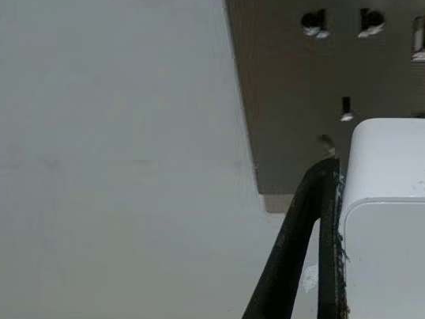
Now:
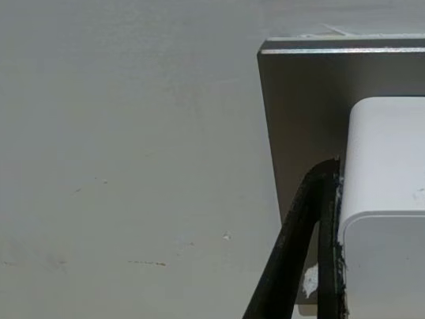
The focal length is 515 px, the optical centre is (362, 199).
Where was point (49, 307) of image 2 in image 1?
[44, 209]
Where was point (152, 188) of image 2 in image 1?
[133, 87]
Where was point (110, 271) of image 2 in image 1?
[98, 170]
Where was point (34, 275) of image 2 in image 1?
[31, 176]
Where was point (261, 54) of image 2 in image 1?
out of view
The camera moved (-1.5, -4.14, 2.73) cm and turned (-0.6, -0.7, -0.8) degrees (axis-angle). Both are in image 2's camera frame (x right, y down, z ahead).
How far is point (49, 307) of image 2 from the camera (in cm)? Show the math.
In image 1: (44, 209)
Lens distortion: too large to triangulate
Estimated depth ~ 19.7 cm
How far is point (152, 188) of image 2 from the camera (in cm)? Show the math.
In image 1: (133, 87)
Lens distortion: small
Without the rotation = (133, 87) rotated by (0.6, 0.7, 0.8) degrees = (142, 79)
Disparity in y = 79 - 188 = -109 px
Pixels from centre = 79 - 199 = -120 px
Depth = (focal length * move down - pixels from centre * move ahead) / disparity = (515 * (-4.14) - (-120) * 2.73) / (-109) = (-2132.1 - (-327.6)) / (-109) = -1804.5 / (-109) = 16.6 cm
